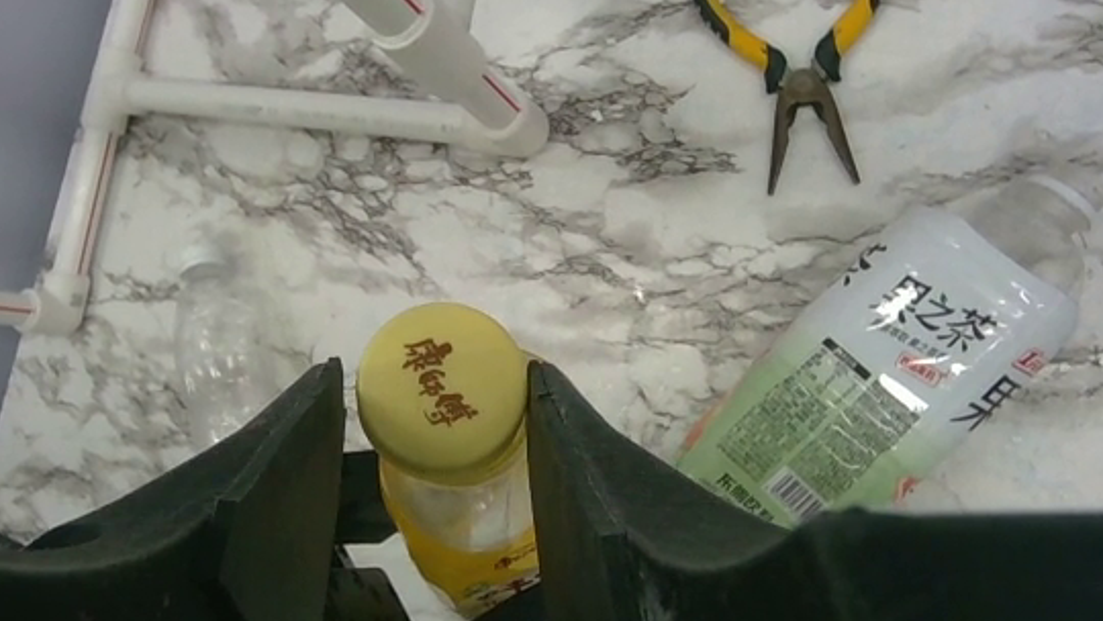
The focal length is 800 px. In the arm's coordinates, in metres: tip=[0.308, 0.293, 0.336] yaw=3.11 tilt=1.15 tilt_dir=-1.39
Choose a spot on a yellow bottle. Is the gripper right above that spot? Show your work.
Yellow bottle: at (442, 374)
Spot straight below the gripper: (432, 384)
Offset right in the image: about 0.005 m
Offset up in the image: about 0.001 m
Image right, in the arm's axes = (cos(yaw), sin(yaw)) = (cos(3.11), sin(3.11)) = (-1.000, 0.032)
Image up, in the arm's axes = (-sin(yaw), cos(yaw)) = (-0.032, -1.000)
Move = offset right * image right + offset up * image up = 0.005 * (-1.000, 0.032) + 0.001 * (-0.032, -1.000) = (-0.005, -0.001) m
Goal = tip + move = (0.308, 0.293) + (-0.005, -0.001) = (0.303, 0.292) m
Length of the move = sqrt((-0.005)^2 + (-0.001)^2) = 0.005 m
Lined up (within 0.02 m)? 0.005 < 0.02, so yes
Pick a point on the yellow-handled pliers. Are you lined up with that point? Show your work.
Yellow-handled pliers: at (805, 88)
Spot straight below the gripper: (432, 384)
Offset right in the image: about 0.063 m
Offset up in the image: about 0.178 m
Image right, in the arm's axes = (cos(yaw), sin(yaw)) = (cos(3.11), sin(3.11)) = (-1.000, 0.032)
Image up, in the arm's axes = (-sin(yaw), cos(yaw)) = (-0.032, -1.000)
Move = offset right * image right + offset up * image up = 0.063 * (-1.000, 0.032) + 0.178 * (-0.032, -1.000) = (-0.069, -0.176) m
Goal = tip + move = (0.308, 0.293) + (-0.069, -0.176) = (0.239, 0.117) m
Length of the move = sqrt((-0.069)^2 + (-0.176)^2) = 0.189 m
Lined up (within 0.02 m)? 0.189 >= 0.02, so no
